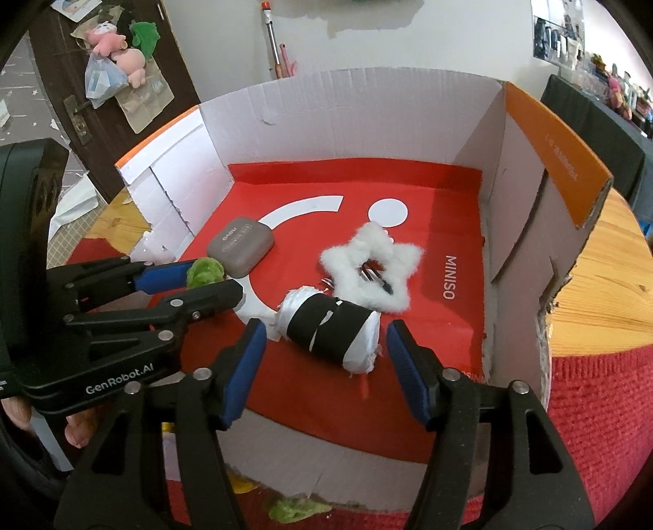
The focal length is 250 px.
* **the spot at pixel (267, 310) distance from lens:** 16.4 cm
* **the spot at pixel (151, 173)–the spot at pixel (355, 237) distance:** 18.4 cm
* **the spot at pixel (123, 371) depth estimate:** 6.4 cm
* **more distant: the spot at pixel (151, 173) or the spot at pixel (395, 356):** The spot at pixel (151, 173)
